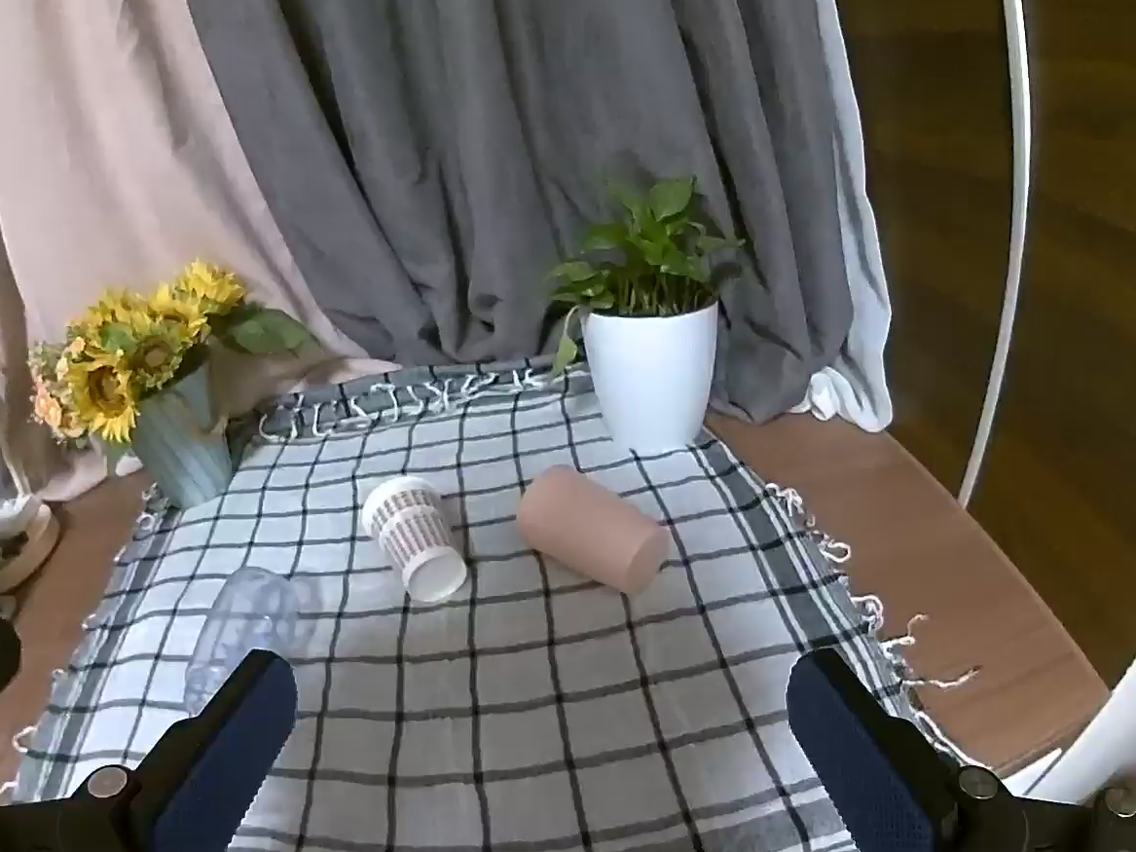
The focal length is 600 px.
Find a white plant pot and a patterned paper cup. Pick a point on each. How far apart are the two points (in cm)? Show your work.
White plant pot: pixel (653, 369), depth ≈ 55.3 cm
Patterned paper cup: pixel (404, 513), depth ≈ 48.1 cm
Difference in the image plane ≈ 25.4 cm
Depth difference = 55.3 - 48.1 = 7.2 cm
Distance = √(difference in the image plane² + depth difference²) = √(25.4² + 7.2²) = 26.4 cm
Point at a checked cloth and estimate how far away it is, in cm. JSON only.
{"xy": [539, 764], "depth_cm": 34.3}
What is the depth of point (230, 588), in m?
0.50
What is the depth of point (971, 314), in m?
0.42
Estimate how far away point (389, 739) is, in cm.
36.9
